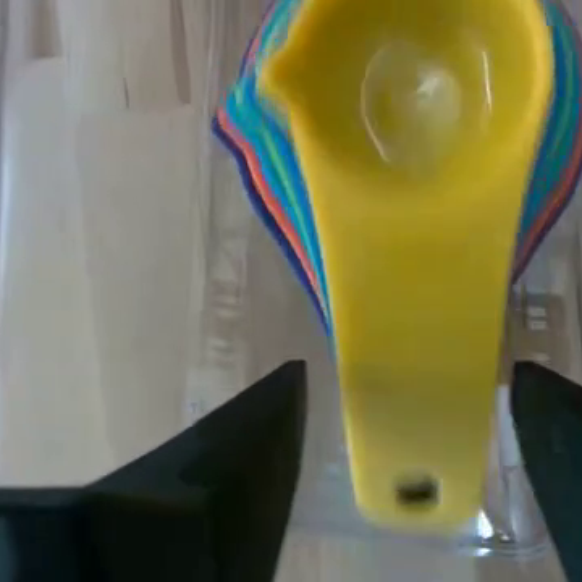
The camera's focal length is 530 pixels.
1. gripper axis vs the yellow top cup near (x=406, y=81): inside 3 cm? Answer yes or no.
No.
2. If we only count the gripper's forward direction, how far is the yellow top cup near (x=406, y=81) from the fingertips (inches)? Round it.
1 in from the fingertips.
